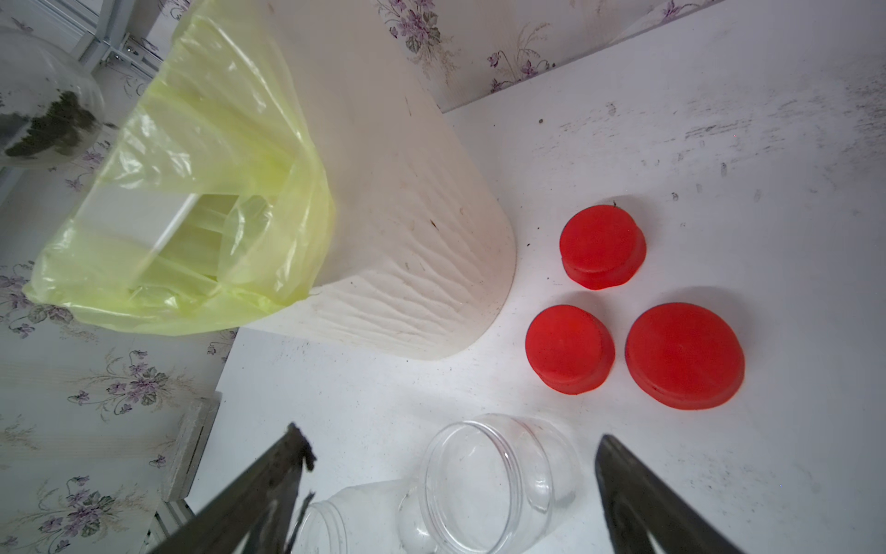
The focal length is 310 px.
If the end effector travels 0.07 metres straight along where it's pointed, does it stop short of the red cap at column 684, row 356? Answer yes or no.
yes
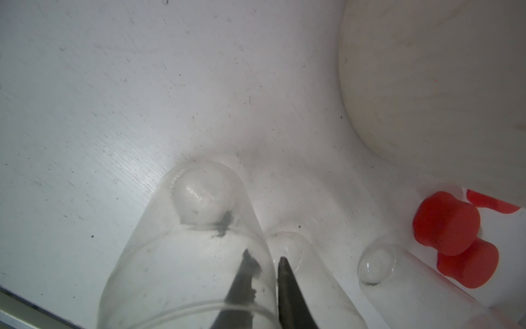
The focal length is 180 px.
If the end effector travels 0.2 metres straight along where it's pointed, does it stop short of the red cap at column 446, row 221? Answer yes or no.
no
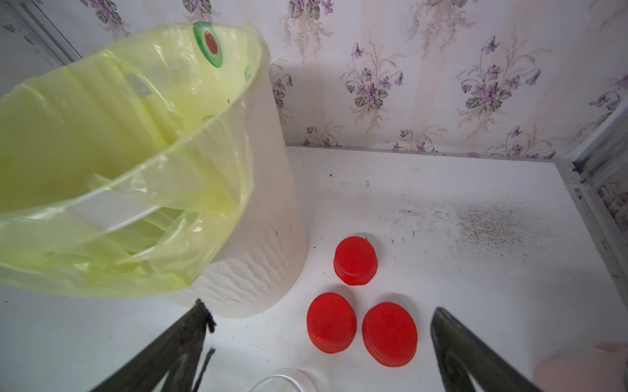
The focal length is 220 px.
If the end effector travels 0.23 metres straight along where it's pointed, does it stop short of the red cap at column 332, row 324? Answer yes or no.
no
